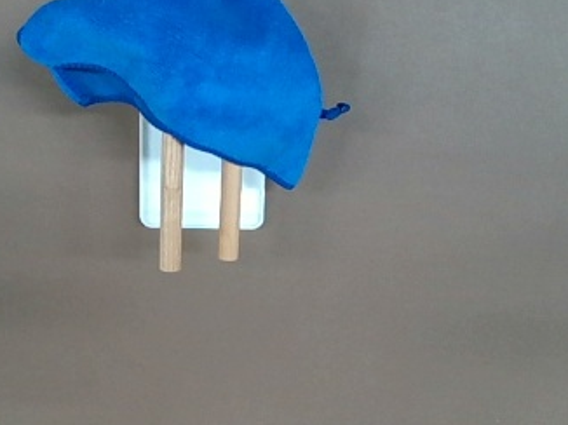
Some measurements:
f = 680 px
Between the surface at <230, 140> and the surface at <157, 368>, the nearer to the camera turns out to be the surface at <230, 140>.
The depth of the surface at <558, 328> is 63.7 cm.
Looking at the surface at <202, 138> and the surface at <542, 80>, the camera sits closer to the surface at <202, 138>.
